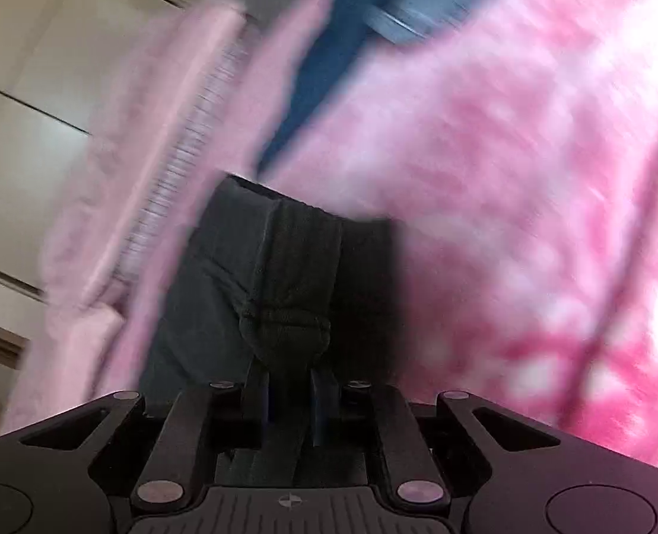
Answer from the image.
Depth to the spot near (297,275), please. Answer in inches. Answer in a sentence.
=> I'd say 5.7 in.
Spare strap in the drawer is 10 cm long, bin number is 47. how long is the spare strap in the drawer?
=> 10 cm
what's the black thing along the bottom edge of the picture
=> the robot gripper
Which is farther away in this picture, point (514,195) or the dark blue garment near (327,61)? Answer in a sentence.
=> The dark blue garment near (327,61) is farther.
Estimate the camera's range to point (221,68). Answer in inches. Answer in a sentence.
=> Its depth is about 31.9 in.
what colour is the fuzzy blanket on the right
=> mottled pink and white
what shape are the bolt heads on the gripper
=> They're round.
Is point (34,306) nearer than 200 in to the camera or not? Return a boolean.
=> True
